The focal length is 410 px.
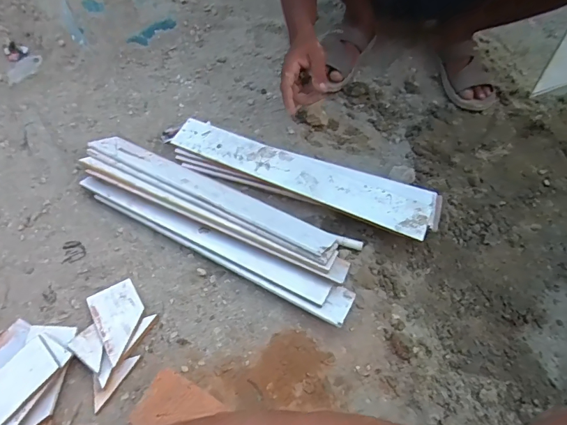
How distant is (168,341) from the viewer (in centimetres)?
65.7

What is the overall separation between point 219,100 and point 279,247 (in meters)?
0.40

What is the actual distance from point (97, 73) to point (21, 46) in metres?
0.21

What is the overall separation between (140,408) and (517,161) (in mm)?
845

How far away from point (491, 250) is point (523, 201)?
0.452 ft

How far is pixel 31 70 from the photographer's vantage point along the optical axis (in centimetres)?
93.0

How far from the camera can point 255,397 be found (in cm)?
61.9

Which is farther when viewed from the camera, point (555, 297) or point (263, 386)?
point (555, 297)

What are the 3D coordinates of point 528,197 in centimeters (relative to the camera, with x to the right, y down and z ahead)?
(49.1, -3.0, 82.5)

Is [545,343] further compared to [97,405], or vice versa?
[545,343]

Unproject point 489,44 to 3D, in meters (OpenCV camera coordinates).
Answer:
(0.562, -0.459, 1.122)

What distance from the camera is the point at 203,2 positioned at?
1069 mm

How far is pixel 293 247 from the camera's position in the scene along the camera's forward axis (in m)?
0.69

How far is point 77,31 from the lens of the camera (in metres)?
0.97

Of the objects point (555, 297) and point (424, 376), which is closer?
point (424, 376)

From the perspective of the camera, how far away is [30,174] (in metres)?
0.81

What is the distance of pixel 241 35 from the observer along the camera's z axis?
1.05 meters

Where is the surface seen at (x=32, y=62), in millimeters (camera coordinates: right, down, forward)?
(-571, -342, 941)

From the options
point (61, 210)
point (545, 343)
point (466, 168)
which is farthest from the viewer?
point (466, 168)

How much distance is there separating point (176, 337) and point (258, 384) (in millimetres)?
150

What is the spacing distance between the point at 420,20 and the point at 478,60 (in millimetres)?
174

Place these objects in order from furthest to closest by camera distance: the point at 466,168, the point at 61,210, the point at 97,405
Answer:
the point at 466,168 > the point at 61,210 > the point at 97,405

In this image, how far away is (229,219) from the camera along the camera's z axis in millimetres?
709
